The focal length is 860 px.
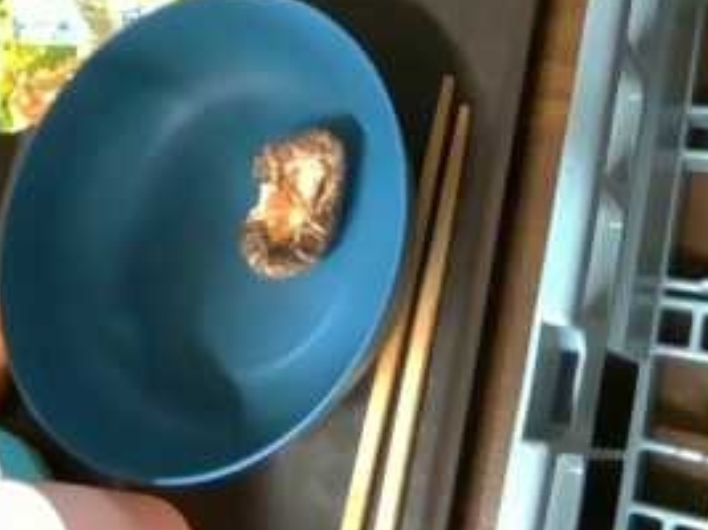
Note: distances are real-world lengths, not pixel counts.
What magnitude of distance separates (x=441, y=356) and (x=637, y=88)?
127 millimetres

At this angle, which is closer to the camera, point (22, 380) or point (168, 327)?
point (22, 380)

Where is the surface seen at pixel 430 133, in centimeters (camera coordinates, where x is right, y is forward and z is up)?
(3.2, 35.1, 5.4)

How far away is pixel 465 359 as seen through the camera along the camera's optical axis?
0.322m

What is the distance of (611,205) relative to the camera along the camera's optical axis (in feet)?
0.788

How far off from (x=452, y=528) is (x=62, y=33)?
30.1 cm

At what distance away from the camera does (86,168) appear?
1.327ft

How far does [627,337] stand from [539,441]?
5.7 centimetres

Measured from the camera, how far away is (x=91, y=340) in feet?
1.292

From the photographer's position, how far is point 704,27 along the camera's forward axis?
302 millimetres

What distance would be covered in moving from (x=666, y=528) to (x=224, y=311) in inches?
7.79

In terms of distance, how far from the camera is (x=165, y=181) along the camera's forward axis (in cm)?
40.9

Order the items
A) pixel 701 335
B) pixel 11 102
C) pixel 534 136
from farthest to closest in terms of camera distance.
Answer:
1. pixel 11 102
2. pixel 534 136
3. pixel 701 335

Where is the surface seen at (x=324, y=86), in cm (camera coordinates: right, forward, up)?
(-1.2, 36.3, 7.7)

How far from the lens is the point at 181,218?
401mm

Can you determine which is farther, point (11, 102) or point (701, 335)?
point (11, 102)

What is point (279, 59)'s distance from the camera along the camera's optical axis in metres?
0.371

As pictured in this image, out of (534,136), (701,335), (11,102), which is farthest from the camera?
(11,102)

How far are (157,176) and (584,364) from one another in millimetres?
244

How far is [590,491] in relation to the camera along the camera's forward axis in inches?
10.57

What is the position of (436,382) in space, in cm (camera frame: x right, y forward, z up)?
(3.1, 32.8, -4.4)

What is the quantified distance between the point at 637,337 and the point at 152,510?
201 millimetres

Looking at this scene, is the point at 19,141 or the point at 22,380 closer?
the point at 22,380
